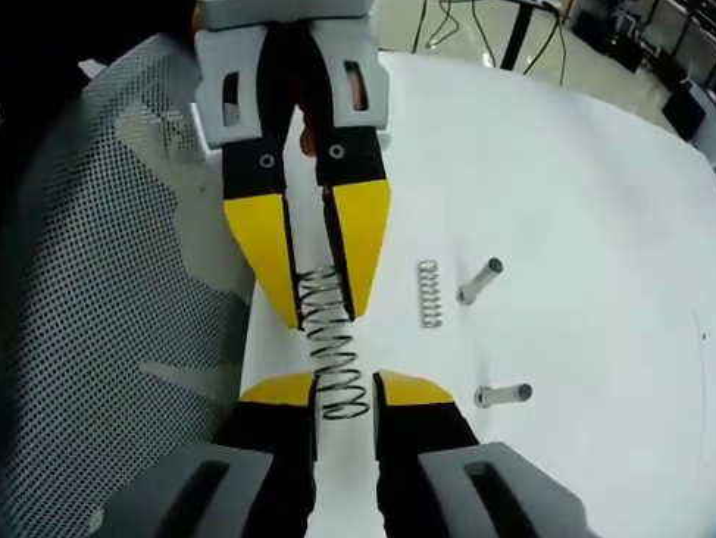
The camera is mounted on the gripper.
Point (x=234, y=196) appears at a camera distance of 10.8 cm.
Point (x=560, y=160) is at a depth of 32.9 cm.
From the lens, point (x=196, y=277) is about 21.8 cm away.
